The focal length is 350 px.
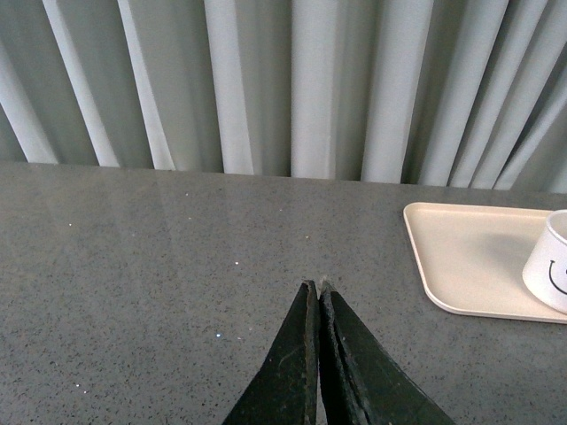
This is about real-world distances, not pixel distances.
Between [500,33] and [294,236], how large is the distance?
415 millimetres

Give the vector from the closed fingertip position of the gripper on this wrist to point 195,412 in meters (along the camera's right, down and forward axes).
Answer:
(-0.083, 0.142, 0.194)

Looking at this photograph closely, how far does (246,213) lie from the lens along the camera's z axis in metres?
0.567

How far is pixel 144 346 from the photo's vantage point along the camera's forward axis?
35.2 cm

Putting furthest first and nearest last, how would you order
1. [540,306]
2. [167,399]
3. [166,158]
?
[166,158] > [540,306] > [167,399]

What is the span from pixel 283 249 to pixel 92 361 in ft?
0.841

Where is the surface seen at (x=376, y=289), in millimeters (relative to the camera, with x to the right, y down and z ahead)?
(111, 85, 422)

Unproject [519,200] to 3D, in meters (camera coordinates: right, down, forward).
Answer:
(0.407, -0.030, 0.603)

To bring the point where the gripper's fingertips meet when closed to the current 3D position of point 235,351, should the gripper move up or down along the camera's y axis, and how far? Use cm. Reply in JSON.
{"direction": "down", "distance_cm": 11.0}

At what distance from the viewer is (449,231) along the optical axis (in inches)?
20.53

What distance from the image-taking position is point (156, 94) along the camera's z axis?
584 millimetres

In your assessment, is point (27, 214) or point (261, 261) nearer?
point (261, 261)

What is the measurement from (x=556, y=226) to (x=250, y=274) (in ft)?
1.189

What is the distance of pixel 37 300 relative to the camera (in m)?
0.405

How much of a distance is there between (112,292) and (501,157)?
634mm

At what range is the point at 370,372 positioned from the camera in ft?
0.215

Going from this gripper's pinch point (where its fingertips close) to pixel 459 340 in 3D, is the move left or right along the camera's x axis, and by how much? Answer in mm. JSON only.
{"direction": "right", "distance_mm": 172}

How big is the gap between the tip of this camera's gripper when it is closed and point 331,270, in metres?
0.354

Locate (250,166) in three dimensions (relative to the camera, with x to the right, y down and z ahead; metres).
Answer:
(-0.062, -0.096, 0.667)

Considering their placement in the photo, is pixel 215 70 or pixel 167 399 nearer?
pixel 167 399

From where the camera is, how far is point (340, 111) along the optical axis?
0.597 m

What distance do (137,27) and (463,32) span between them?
0.474 metres

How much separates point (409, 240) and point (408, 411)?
476mm

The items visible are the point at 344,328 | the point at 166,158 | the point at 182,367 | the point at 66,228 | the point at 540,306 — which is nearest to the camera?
the point at 344,328

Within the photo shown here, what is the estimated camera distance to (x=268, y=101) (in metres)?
0.614

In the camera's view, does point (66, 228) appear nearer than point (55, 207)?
Yes

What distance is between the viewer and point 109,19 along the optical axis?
0.555 m
